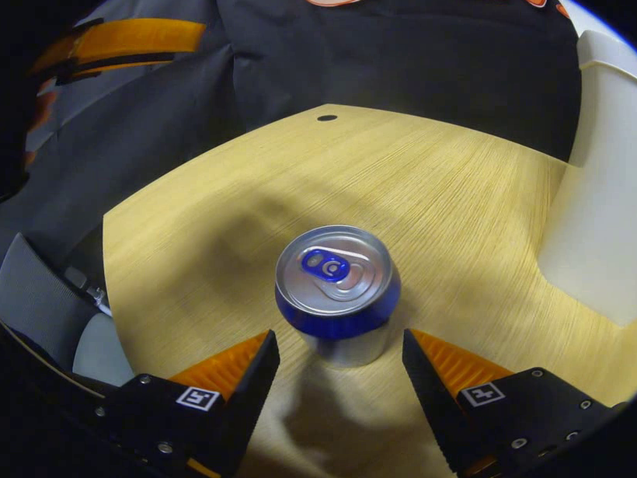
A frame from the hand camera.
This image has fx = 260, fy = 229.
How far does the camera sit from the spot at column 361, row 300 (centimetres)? 10.0
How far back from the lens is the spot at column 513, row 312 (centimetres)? 15.9
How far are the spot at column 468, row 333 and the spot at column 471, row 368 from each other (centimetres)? 8.9
